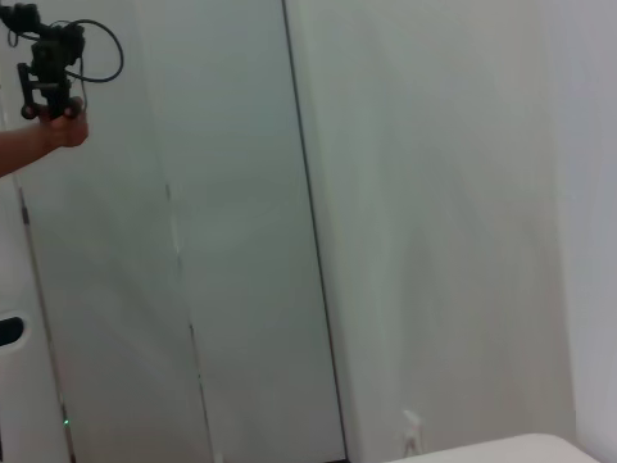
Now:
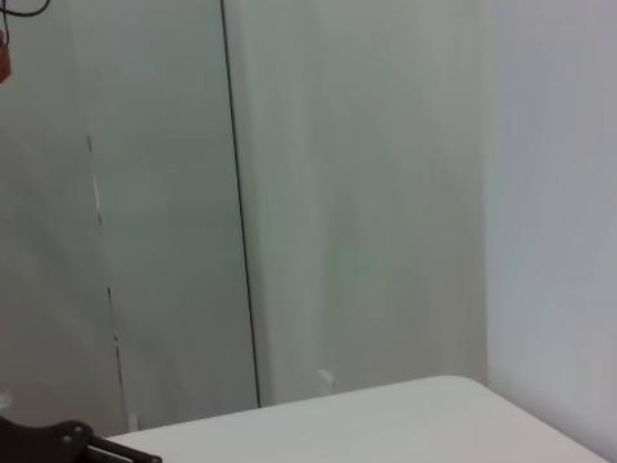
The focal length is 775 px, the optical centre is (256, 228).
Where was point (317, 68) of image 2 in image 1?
[385, 109]
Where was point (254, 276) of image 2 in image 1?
[333, 313]
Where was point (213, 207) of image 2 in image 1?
[289, 246]
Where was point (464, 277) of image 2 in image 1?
[546, 321]
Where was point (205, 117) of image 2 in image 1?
[278, 158]
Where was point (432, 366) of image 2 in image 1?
[518, 412]
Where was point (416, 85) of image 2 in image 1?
[484, 126]
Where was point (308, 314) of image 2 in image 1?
[389, 354]
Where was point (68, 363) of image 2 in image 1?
[155, 405]
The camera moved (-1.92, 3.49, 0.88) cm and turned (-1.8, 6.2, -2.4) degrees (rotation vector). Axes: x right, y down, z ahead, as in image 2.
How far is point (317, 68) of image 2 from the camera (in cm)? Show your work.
Same point in image 1: (385, 109)
Lens distortion: small
Corrected for the turn = (385, 109) rotated by (1.8, -6.2, 2.4) degrees = (306, 89)
Parallax in y = 89 − 68 = 21 px
Pixels from centre = 89 − 228 = -139 px
Depth = (focal length × move down − pixels from centre × move ahead) ÷ parallax = (775 × 3.49 − (-139) × 0.88) ÷ 21 = (2704.75 − (-122.32)) ÷ 21 = 2827.07 ÷ 21 = 134.6 cm
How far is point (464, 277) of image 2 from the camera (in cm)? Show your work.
Same point in image 1: (546, 321)
Lens distortion: small
Corrected for the turn = (546, 321) rotated by (1.8, -6.2, 2.4) degrees = (450, 304)
Parallax in y = 304 − 277 = 27 px
Pixels from centre = 304 − 228 = 76 px
Depth = (focal length × move down − pixels from centre × move ahead) ÷ parallax = (775 × 3.49 − 76 × 0.88) ÷ 27 = (2704.75 − 66.88) ÷ 27 = 2637.87 ÷ 27 = 97.7 cm
